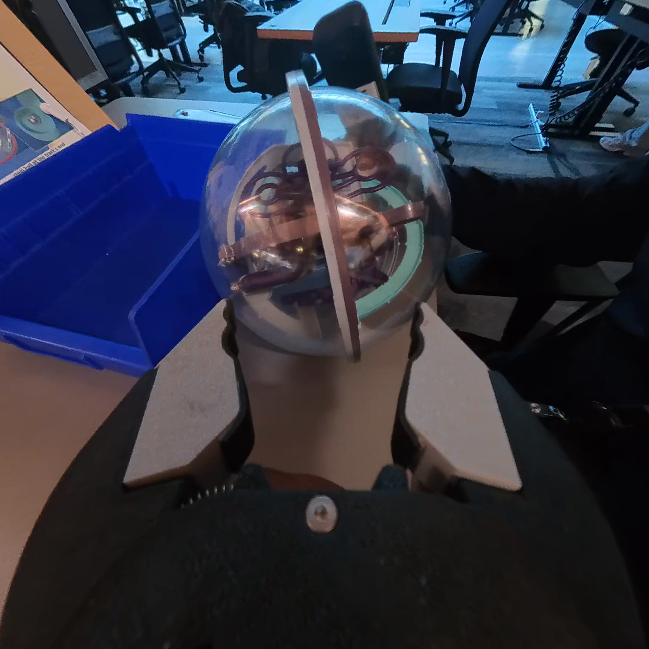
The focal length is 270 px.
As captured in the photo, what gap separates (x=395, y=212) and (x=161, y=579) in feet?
0.430

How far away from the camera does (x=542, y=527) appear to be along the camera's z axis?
0.052m

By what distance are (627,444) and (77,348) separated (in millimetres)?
457

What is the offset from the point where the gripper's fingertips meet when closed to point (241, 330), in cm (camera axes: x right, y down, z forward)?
(-8.5, 2.1, 12.6)

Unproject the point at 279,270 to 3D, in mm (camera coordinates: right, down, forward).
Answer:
(-19, -23, 117)

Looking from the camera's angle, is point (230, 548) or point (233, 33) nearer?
point (230, 548)

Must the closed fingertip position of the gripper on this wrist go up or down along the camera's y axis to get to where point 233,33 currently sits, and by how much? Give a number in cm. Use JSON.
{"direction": "up", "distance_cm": 165.0}

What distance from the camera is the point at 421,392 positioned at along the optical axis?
0.261ft

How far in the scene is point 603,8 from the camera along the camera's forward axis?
6.116ft

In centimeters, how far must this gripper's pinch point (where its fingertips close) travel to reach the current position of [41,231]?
32.4

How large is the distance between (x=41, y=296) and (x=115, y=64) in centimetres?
286.5

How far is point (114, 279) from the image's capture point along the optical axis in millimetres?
319

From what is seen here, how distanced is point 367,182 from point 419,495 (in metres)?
0.116

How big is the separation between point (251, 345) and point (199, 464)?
21.1cm

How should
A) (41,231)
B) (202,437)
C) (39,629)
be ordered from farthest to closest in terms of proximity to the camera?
(41,231)
(202,437)
(39,629)

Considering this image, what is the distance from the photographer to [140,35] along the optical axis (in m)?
2.614

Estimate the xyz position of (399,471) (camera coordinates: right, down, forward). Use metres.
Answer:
(0.016, 0.032, 0.060)

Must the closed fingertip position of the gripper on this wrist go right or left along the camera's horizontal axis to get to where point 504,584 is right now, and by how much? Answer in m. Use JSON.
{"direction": "right", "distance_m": 0.028}

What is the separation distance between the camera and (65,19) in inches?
24.04

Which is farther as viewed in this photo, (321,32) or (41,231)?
(41,231)

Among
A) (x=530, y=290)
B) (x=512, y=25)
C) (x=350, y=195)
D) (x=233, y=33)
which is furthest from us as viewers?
(x=512, y=25)

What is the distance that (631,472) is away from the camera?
224mm

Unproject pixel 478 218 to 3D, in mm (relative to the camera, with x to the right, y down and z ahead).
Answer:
(200, -137, 352)

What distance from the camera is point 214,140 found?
1.119 feet

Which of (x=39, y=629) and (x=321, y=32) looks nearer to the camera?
(x=39, y=629)

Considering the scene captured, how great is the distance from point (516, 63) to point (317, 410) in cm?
524.3

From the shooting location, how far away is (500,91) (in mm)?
2860
